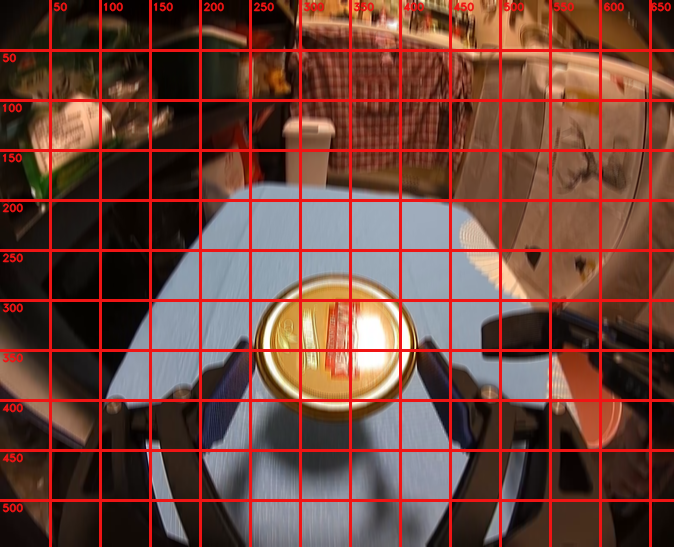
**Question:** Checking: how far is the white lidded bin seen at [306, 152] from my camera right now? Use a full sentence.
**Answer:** The white lidded bin seen at [306, 152] is at a depth of 34.9 inches.

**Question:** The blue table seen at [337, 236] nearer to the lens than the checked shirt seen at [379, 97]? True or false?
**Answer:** true

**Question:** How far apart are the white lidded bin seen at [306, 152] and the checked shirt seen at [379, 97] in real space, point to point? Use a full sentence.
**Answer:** In the real scene, the white lidded bin seen at [306, 152] and the checked shirt seen at [379, 97] are separated by 16.6 inches, point to point.

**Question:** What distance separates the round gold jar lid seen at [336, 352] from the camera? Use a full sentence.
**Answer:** The camera sees the round gold jar lid seen at [336, 352] at a depth of 4.5 inches.

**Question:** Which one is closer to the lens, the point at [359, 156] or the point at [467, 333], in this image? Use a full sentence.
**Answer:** Looking at the point at [359, 156] and the point at [467, 333], the camera sits closer to the point at [467, 333].

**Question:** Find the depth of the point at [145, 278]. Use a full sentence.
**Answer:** The camera depth at the point at [145, 278] is 14.8 inches.

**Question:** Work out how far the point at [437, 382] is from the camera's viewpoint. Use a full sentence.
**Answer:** In camera coordinates, the point at [437, 382] has a depth of 3.6 inches.

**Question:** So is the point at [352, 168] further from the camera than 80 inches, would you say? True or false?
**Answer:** false

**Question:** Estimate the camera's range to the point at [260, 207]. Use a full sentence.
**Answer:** The distance from the camera to the point at [260, 207] is 15.7 inches.

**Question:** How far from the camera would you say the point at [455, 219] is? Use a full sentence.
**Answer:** In this image, the depth of the point at [455, 219] is roughly 17.3 inches.

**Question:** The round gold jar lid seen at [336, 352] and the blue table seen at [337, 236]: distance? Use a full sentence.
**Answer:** The round gold jar lid seen at [336, 352] and the blue table seen at [337, 236] sit about 10.1 inches from each other.

